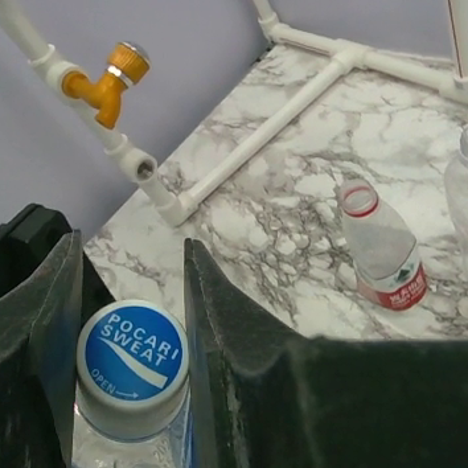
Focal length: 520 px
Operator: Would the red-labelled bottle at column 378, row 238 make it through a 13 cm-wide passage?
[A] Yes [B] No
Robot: A
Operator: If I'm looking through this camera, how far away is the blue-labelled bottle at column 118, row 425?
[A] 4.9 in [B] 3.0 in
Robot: A
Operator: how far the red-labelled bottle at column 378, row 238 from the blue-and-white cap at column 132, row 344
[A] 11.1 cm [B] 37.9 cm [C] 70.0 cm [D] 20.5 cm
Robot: B
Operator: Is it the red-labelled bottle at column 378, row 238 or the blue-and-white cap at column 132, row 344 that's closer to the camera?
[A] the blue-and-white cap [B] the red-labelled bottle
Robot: A
